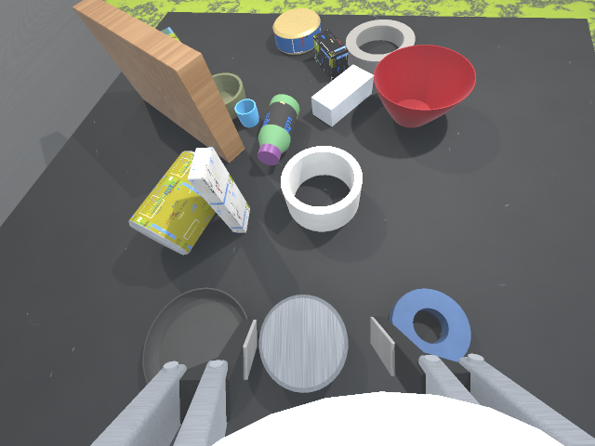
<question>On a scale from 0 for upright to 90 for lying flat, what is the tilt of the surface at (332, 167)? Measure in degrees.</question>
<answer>0 degrees</answer>
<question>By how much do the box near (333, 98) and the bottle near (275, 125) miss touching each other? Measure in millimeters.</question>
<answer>20mm</answer>
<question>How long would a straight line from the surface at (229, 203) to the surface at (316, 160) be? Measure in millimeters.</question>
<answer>124mm</answer>
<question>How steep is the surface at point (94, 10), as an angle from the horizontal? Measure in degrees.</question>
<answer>0 degrees</answer>
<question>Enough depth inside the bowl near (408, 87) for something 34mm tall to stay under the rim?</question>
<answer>yep</answer>
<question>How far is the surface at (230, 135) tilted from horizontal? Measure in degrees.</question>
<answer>90 degrees</answer>
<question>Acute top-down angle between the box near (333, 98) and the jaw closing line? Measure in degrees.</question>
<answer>42 degrees</answer>
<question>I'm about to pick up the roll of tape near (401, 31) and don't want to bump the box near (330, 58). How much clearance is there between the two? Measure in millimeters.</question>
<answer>13mm</answer>
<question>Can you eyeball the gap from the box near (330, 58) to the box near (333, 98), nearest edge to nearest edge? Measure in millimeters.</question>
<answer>22mm</answer>
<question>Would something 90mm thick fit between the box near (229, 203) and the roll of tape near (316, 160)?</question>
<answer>nope</answer>
